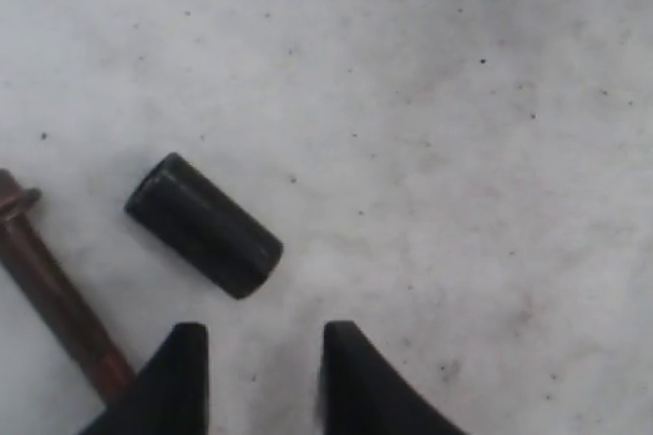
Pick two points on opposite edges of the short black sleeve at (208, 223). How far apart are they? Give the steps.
Actual size ≈ 1.7 cm
Edge pixels: (182, 257), (229, 198)
Apparent size = √((229 - 182)² + (257 - 198)²) = 75 px
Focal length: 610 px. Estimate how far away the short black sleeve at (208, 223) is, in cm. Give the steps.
Depth = focal length · actual size / apparent size = 610 · 1.7 / 75 = 13.8 cm
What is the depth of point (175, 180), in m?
0.135
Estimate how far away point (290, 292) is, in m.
0.160
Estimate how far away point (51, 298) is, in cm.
13.7
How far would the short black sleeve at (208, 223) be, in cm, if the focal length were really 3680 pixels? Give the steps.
Depth = focal length · actual size / apparent size = 3680 · 1.7 / 75 = 83.4 cm
